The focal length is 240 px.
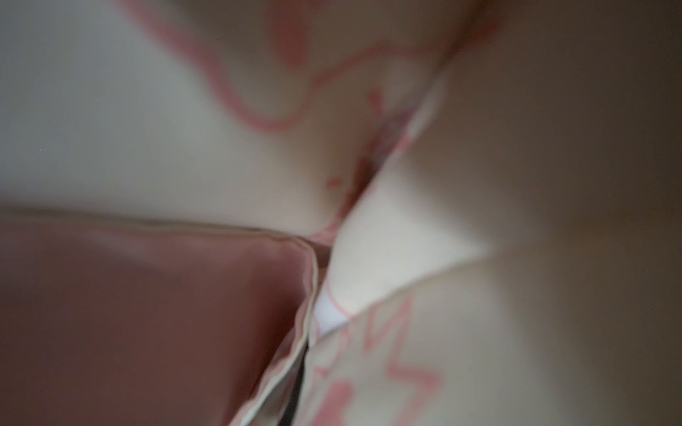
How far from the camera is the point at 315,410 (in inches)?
2.35

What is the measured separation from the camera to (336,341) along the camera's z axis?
85 millimetres

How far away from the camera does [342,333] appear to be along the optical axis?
3.29 inches

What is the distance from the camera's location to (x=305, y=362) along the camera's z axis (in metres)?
0.107

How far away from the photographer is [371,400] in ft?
0.199

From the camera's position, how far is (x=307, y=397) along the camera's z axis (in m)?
0.063
